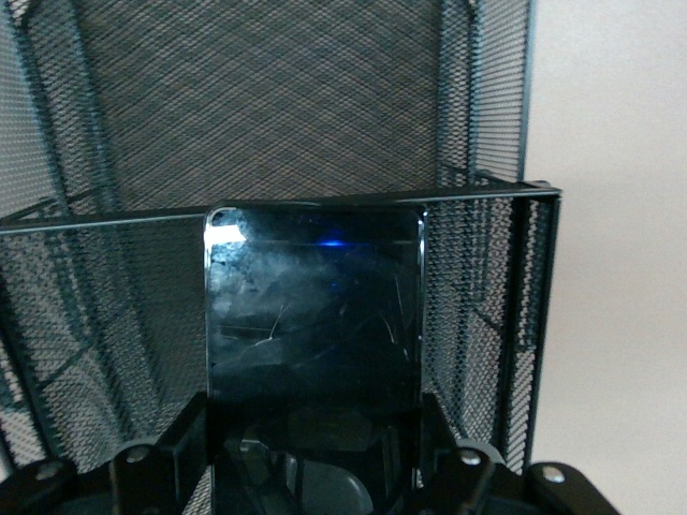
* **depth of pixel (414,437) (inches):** 5.6
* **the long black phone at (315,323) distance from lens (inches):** 5.6
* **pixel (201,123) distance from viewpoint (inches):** 11.2
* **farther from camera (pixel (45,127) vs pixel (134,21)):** pixel (134,21)
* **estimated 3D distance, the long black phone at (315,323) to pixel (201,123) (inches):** 7.9
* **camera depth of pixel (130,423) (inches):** 11.0
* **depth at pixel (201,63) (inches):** 10.7
